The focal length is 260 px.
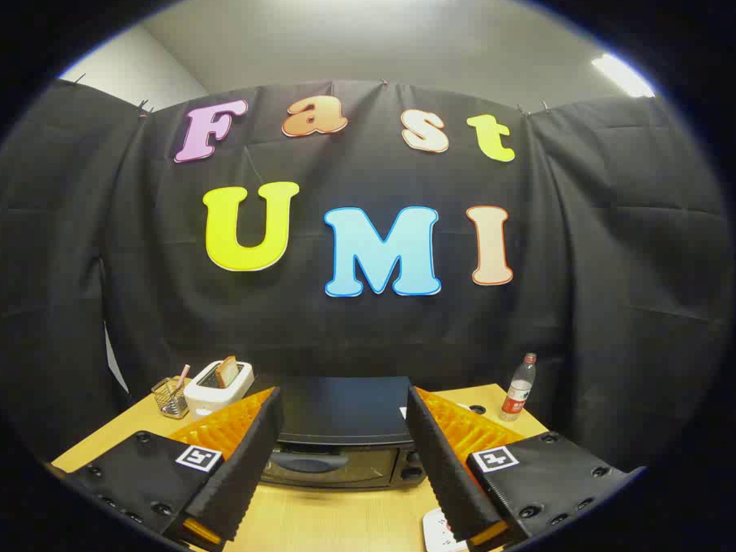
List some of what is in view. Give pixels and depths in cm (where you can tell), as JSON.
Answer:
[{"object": "black toaster oven", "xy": [341, 429], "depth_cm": 31.5}, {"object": "small wire basket", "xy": [171, 397]}, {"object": "wooden table", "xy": [320, 527]}, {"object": "plastic bottle", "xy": [518, 389], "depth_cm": 50.7}]

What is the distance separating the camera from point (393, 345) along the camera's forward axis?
0.769m

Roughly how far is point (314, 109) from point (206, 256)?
699 mm

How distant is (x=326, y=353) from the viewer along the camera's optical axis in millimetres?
736

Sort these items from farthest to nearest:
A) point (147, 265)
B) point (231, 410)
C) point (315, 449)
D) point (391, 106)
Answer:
point (391, 106)
point (147, 265)
point (315, 449)
point (231, 410)

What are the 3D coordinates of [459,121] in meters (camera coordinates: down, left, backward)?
(-0.726, -0.386, -0.836)

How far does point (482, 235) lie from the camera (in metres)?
0.817

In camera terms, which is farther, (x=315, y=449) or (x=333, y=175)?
(x=333, y=175)

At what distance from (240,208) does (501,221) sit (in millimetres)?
878

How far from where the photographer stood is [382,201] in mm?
774

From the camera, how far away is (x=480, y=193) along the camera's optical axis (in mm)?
830

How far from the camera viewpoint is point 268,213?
71.5 cm

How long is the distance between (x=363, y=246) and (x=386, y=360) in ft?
1.324

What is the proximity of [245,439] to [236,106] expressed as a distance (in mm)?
1126

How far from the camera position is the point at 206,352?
672mm

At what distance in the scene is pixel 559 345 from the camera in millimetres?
754

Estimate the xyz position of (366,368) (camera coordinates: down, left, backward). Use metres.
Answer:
(0.325, 0.002, -0.754)
